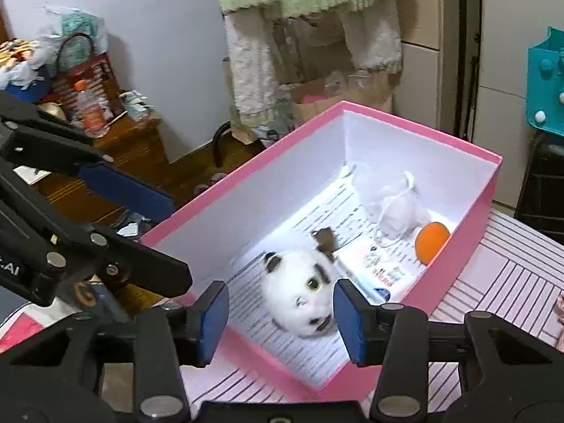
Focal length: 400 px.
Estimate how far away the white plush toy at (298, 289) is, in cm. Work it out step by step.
Actual size ≈ 7.8 cm
Edges: (295, 336), (301, 247)
Size in pixels = √((301 − 295)² + (336 − 247)²) = 89 px
Depth = focal length × actual size ÷ size in pixels = 400 × 7.8 ÷ 89 = 35.1 cm
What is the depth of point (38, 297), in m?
0.11
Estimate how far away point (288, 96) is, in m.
1.30
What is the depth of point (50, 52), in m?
1.02
